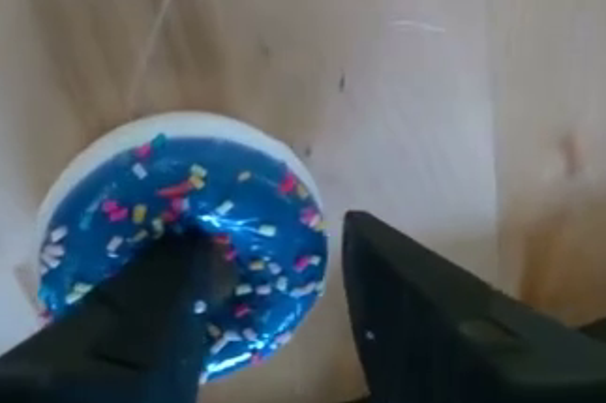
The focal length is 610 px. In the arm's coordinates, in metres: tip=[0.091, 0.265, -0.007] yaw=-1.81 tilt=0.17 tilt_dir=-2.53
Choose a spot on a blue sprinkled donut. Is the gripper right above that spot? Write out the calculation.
Blue sprinkled donut: pixel (252, 207)
Going straight down, the gripper lands at: (277, 204)
Offset right in the image ≈ -0.007 m
Offset up in the image ≈ 0.008 m
Image right, in the arm's axes = (cos(yaw), sin(yaw)) = (cos(-1.81), sin(-1.81)) = (-0.237, -0.972)
Image up, in the arm's axes = (-sin(yaw), cos(yaw)) = (0.972, -0.237)
Move = offset right × image right + offset up × image up = -0.007 × (-0.237, -0.972) + 0.008 × (0.972, -0.237) = (0.009, 0.005) m
Target = tip + move = (0.091, 0.265) + (0.009, 0.005) = (0.100, 0.270) m
Distance to move = √(0.009² + 0.005²) = 0.010 m
Lined up (within 0.02 m)? 0.010 < 0.02, so yes
